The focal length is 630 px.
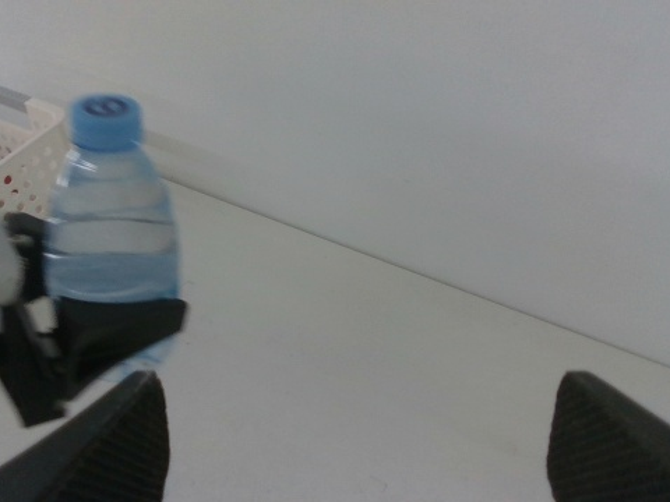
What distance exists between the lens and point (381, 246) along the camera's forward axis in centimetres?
63.5

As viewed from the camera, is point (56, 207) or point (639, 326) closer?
point (56, 207)

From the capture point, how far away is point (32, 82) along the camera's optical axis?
0.740 metres

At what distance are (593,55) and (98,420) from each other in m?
0.407

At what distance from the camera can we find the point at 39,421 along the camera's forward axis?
10.88 inches

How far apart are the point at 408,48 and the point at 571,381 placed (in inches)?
15.84

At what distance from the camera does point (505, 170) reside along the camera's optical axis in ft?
1.659

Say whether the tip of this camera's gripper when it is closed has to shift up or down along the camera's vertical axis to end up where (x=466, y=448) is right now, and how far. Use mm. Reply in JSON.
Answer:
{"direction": "down", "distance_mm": 123}

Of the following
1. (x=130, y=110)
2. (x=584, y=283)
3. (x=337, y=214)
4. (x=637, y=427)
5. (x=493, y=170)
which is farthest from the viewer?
(x=337, y=214)

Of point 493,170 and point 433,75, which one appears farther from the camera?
point 493,170

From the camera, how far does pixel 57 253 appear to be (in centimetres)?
28.1

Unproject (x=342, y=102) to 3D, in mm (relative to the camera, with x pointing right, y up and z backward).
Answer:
(6, 126, -537)

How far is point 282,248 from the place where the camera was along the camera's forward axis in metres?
0.661

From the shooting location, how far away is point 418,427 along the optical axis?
51.5 centimetres

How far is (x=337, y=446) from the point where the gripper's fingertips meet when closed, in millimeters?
402

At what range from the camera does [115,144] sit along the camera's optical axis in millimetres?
276

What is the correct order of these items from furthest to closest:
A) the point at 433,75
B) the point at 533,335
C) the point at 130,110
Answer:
the point at 533,335 → the point at 433,75 → the point at 130,110

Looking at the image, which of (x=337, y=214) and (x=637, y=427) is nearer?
(x=637, y=427)

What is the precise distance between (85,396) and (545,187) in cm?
37.4

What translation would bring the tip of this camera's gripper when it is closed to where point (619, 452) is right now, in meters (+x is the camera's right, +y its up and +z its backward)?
(0.038, 0.003, 0.025)

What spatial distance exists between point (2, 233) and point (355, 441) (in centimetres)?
33.0

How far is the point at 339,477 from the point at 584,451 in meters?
0.406

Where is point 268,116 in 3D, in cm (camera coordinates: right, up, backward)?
(-6.2, 12.6, -59.1)

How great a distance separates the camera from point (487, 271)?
589 millimetres

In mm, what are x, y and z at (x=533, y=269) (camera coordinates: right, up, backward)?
(175, -17, -561)

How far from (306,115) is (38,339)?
0.349 metres

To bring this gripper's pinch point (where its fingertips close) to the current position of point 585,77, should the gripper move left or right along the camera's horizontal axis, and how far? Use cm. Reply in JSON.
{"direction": "right", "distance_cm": 16.2}
